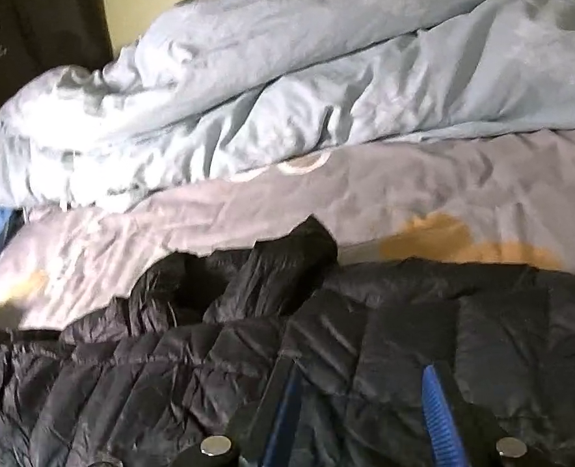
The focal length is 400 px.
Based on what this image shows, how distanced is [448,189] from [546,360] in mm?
241

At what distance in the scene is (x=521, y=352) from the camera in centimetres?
14.9

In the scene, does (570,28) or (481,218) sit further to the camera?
(570,28)

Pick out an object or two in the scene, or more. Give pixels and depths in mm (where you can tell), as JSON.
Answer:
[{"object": "black quilted puffer jacket", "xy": [424, 354]}, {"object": "crumpled light-blue duvet", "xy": [359, 62], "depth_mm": 473}]

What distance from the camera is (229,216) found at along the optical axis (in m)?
0.460

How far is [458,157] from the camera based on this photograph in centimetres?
39.9

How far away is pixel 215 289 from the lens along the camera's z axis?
30.4 cm

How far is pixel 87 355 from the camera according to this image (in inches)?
10.79

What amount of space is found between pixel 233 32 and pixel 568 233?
0.489 meters

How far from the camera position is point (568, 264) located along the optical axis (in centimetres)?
23.0

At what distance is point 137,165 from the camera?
58.0 cm

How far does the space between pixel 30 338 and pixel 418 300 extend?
353mm

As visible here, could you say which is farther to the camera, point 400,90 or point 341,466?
point 400,90

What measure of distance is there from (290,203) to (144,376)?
24.7 cm

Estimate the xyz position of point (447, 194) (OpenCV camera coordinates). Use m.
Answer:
(0.145, -0.038, 0.350)

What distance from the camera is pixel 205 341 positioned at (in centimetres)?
24.0

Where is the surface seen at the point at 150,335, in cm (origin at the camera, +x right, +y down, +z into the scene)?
(-9.9, 6.9, 26.8)

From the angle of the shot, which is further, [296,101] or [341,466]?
[296,101]
